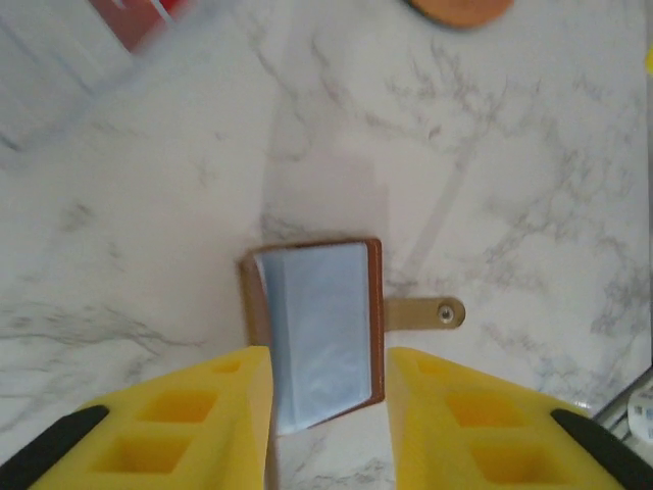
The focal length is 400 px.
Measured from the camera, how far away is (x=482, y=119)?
312 mm

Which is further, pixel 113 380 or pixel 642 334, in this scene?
pixel 642 334

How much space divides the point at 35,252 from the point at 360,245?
156mm

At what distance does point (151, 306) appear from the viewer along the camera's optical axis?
179 mm

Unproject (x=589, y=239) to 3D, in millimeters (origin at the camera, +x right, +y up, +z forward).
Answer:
(283, 4, 424)

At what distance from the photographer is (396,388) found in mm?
90

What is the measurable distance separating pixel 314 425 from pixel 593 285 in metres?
0.366

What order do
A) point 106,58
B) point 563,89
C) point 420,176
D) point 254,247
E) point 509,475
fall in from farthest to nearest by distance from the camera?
point 563,89, point 420,176, point 254,247, point 106,58, point 509,475

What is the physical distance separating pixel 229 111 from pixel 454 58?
0.608 ft

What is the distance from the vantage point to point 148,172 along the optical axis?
17.7cm

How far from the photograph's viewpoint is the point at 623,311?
1.586 feet

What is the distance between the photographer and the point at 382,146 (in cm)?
25.4

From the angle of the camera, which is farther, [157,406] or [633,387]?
[633,387]

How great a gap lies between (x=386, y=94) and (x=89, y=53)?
165 millimetres

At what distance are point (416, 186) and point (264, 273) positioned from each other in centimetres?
13.1

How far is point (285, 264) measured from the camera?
0.201 metres

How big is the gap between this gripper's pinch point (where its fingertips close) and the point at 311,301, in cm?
11.7

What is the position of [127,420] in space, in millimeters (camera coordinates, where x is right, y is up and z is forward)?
(-31, -28, 62)

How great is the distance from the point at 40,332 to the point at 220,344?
2.97 inches

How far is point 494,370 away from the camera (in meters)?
0.331

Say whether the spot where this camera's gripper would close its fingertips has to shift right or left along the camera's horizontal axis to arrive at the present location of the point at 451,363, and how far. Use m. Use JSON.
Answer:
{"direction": "right", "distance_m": 0.025}

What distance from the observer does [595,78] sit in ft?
1.383

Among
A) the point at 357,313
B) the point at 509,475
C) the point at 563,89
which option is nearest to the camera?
the point at 509,475

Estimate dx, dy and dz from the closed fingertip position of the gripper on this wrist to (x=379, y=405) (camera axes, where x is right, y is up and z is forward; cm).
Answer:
(3.4, -7.5, 16.1)

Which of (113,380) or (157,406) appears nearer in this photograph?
(157,406)

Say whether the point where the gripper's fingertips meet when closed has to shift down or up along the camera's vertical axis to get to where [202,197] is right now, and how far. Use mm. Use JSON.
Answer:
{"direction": "up", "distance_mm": 52}

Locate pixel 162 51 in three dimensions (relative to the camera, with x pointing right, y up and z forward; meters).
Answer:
(-0.073, 0.086, 0.179)
